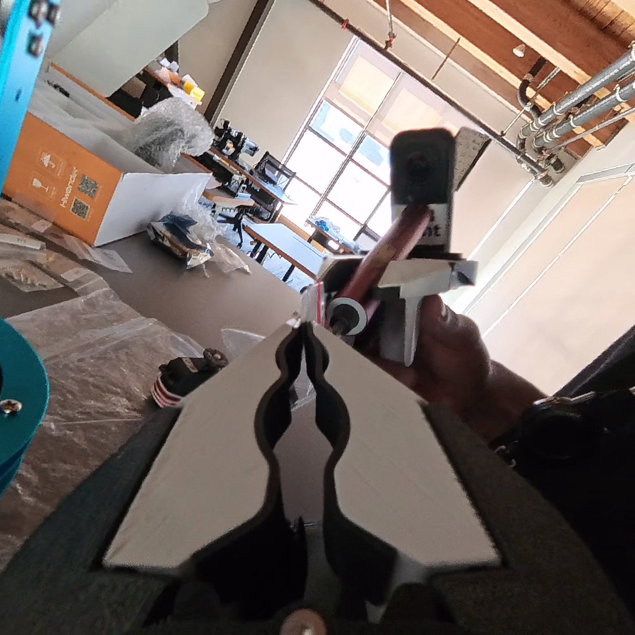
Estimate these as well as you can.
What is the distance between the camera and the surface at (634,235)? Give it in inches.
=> Depth: 125.7 inches.
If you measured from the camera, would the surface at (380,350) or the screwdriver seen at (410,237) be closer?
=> The screwdriver seen at (410,237) is nearer the lens.
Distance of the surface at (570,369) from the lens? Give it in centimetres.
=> 275.4 centimetres or so.
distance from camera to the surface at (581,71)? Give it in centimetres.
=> Around 397.9 centimetres.
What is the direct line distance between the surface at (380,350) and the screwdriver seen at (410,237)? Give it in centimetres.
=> ~8.0 centimetres
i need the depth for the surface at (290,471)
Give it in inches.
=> Somewhere near 13.0 inches.
